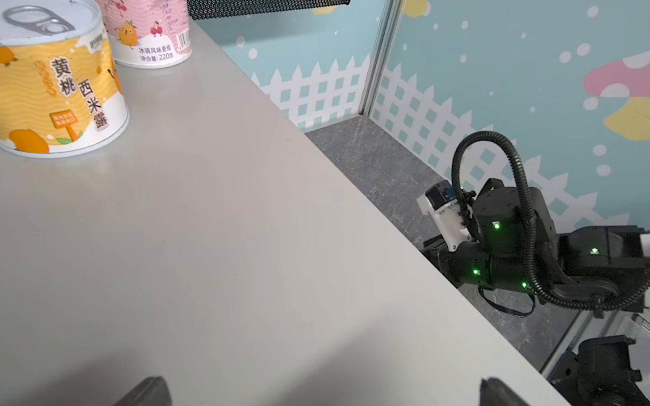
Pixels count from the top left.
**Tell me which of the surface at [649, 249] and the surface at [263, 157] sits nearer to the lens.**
the surface at [263, 157]

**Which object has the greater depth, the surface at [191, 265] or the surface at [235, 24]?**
the surface at [235, 24]

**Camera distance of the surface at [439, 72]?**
approx. 80.5 centimeters

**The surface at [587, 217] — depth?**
approx. 65.3 centimeters

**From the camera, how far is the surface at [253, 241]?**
approx. 16.8 centimeters

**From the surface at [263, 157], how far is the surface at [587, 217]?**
approx. 73.2 centimeters

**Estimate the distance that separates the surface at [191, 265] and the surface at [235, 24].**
approx. 59.9 centimeters

